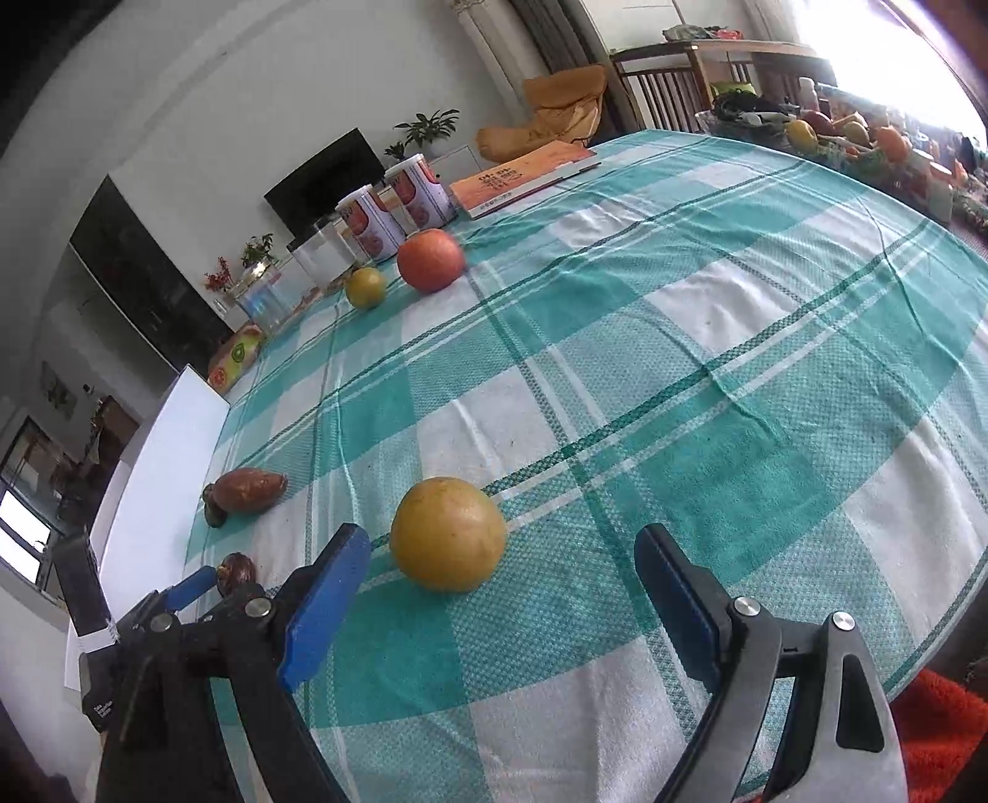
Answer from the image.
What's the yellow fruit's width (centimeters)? roughly 4.6 cm
